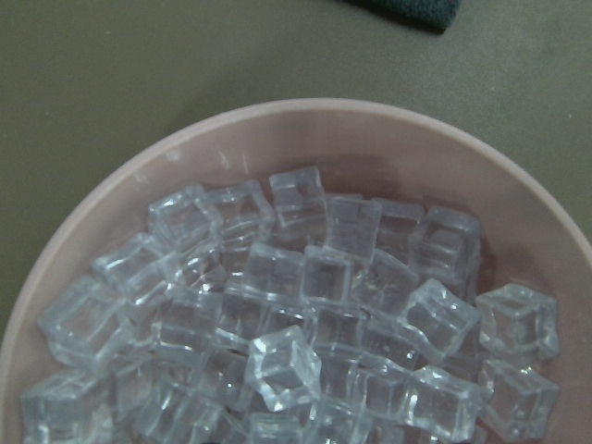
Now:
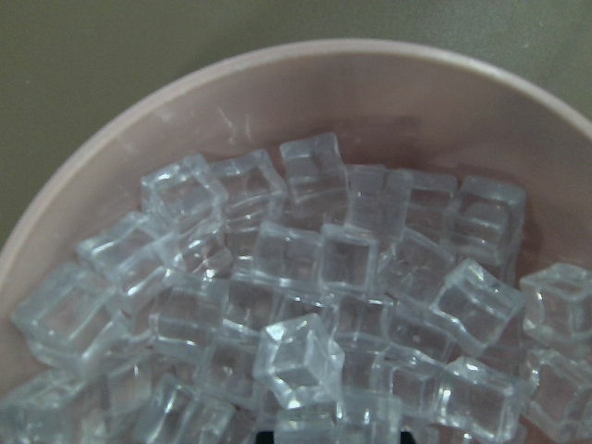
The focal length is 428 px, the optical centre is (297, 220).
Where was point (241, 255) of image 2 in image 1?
[234, 272]
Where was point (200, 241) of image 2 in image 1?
[198, 259]
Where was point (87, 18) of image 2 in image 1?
[102, 57]
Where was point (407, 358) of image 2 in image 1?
[379, 366]
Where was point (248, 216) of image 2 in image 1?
[240, 238]
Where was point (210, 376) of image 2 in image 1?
[203, 379]
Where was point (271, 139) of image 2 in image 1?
[262, 171]
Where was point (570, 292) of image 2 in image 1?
[515, 309]
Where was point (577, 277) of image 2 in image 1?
[525, 297]
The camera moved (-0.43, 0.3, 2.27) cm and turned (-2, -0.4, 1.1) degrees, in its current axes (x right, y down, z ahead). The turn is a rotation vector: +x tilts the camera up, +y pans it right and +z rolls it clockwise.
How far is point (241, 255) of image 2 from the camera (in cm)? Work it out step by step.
Match in image 1: (234, 272)
Lens distortion: small
Corrected for the turn = (234, 272) rotated by (2, 0.4, -1.1) degrees = (238, 258)
Shift in x = 238 − 241 = -3 px, too small to triangulate
Depth by eye ≈ 16.2 cm
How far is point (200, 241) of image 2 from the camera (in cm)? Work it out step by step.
Match in image 1: (198, 259)
Lens distortion: small
Corrected for the turn = (198, 259) rotated by (2, 0.4, -1.1) degrees = (202, 246)
Shift in y = 246 − 241 = 5 px, too small to triangulate
Depth by eye ≈ 15.2 cm
